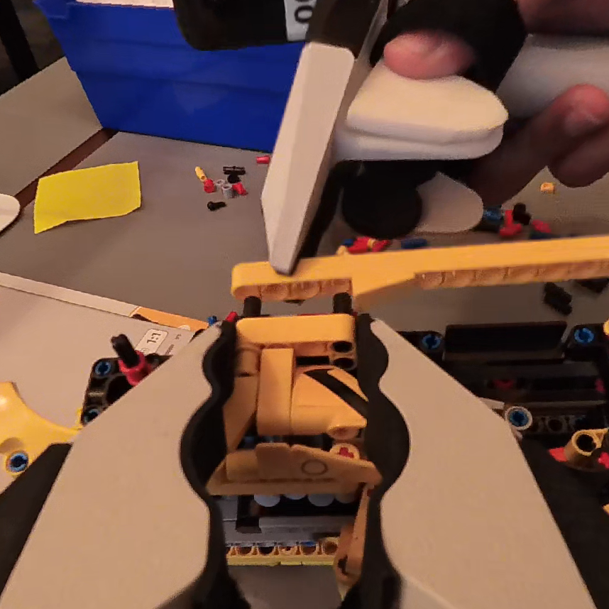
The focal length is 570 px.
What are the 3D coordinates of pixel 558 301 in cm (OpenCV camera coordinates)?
(13.8, 0.1, 31.2)

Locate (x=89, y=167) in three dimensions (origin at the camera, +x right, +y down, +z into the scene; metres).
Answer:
(-0.175, -0.107, 0.486)

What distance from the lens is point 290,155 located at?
0.157m

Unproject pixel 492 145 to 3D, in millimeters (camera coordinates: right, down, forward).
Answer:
(52, -42, 165)

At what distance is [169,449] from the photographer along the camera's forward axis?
90 mm

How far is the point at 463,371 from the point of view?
0.512 ft

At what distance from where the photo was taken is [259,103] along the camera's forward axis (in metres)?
0.442

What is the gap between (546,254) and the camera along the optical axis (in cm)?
14.7

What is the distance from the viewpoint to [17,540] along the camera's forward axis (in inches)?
2.86

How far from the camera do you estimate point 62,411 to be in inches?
11.36

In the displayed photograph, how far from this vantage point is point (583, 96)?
0.629ft

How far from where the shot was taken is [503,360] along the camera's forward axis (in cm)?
15.6
